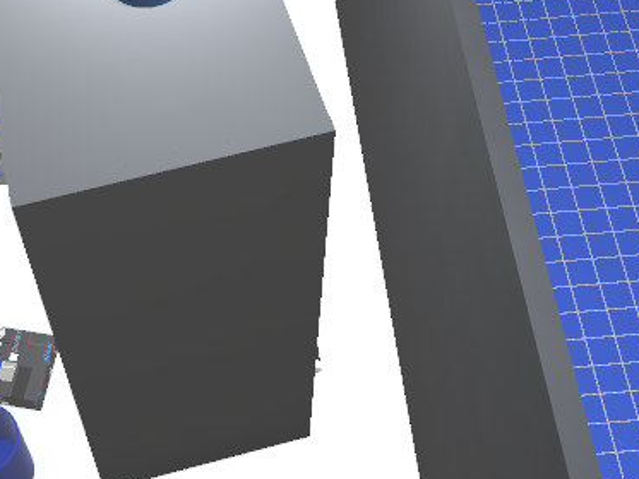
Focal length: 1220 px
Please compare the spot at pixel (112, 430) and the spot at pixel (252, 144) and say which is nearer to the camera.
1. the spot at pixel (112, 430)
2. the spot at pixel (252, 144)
2
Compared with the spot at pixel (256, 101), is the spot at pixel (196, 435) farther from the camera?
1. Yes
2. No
1
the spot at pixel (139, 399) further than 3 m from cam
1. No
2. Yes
1
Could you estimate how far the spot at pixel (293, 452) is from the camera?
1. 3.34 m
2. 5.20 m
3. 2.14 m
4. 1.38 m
4
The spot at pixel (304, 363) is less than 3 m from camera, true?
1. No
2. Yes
2
